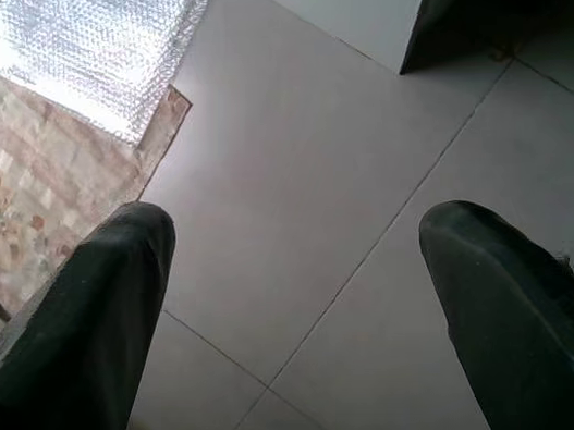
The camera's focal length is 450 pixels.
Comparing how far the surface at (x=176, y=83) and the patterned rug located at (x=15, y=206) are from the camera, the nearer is the surface at (x=176, y=83).
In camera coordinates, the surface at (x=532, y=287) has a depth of seven centimetres.
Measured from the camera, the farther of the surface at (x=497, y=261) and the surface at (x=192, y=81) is the surface at (x=192, y=81).
